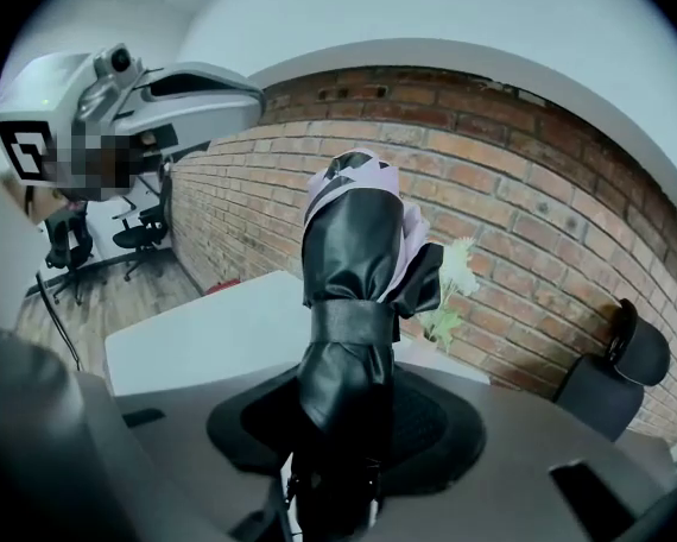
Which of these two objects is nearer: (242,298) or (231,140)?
(242,298)

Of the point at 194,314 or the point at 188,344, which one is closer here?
the point at 188,344

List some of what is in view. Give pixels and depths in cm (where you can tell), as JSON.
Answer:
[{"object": "brick wall", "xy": [535, 203]}, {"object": "small plant", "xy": [454, 277], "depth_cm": 26.4}, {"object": "black chair", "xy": [627, 353]}, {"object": "folded umbrella", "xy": [352, 275], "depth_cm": 9.2}]

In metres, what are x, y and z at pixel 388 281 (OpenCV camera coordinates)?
(0.027, 0.005, 0.093)

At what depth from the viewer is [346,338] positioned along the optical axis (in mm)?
79

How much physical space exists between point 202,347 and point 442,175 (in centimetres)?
66.2

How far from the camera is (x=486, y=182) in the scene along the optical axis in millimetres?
299

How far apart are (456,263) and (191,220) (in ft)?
5.537

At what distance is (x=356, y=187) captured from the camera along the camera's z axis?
10.1 cm

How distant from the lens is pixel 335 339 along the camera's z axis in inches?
3.11

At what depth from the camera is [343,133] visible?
436mm

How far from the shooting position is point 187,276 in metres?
1.589

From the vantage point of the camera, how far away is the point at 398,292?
0.093 m

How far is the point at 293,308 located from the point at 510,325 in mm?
595

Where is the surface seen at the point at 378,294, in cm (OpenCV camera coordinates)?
(2.0, 1.2, 8.9)

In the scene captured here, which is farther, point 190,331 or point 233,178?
point 233,178

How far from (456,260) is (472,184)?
21.0 centimetres

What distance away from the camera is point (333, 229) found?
0.099 m
